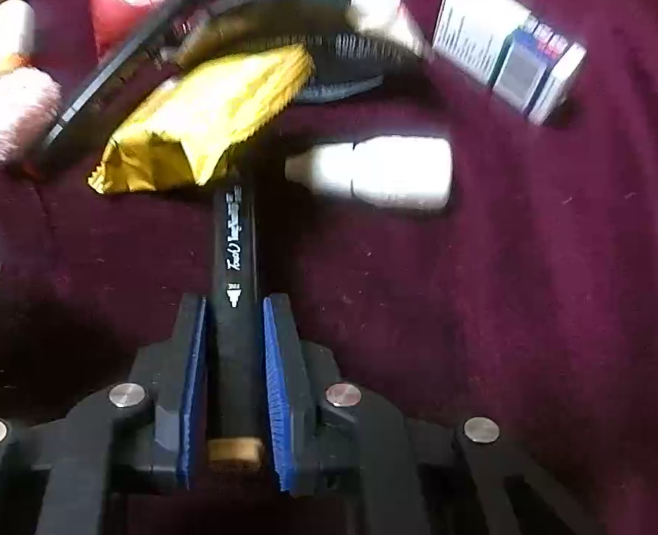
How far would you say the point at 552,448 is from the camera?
153mm

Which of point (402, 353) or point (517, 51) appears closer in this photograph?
point (402, 353)

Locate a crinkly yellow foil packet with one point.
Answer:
(206, 112)

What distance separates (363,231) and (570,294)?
0.098m

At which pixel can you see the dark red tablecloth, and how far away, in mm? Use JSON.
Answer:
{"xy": [548, 300], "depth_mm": 178}

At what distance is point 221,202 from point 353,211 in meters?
0.065

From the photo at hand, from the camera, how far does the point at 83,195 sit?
17.8cm

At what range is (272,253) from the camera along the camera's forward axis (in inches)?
6.94

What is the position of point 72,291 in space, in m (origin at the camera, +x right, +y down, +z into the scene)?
(-0.102, 0.013, 0.162)

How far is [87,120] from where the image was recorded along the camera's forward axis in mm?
182

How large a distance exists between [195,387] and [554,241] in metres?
0.170

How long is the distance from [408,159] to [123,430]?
138mm

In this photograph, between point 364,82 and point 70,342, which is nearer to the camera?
point 70,342

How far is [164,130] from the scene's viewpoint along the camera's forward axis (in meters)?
0.143

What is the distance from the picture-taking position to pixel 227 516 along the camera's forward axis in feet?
0.447

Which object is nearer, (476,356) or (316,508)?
(316,508)

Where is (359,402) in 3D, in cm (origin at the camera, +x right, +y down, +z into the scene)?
(0.6, 2.5, 8.3)

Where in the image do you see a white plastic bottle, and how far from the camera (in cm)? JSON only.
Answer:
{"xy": [375, 170], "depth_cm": 17.1}

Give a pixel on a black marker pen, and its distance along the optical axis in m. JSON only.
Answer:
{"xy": [233, 278], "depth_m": 0.126}

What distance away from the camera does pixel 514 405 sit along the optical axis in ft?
0.525

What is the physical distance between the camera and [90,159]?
0.185 meters
